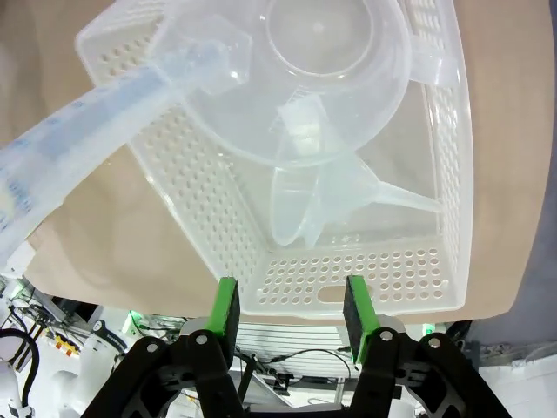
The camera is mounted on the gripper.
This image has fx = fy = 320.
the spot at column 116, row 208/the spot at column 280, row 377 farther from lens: The spot at column 280, row 377.
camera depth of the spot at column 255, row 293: 31.4 centimetres.
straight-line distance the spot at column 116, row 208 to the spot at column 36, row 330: 218.1 centimetres.
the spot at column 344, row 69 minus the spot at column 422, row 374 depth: 11.9 centimetres.
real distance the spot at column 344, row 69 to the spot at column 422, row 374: 20.0 centimetres.
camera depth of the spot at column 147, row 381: 8.6 centimetres.
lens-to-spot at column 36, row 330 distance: 167.2 centimetres.
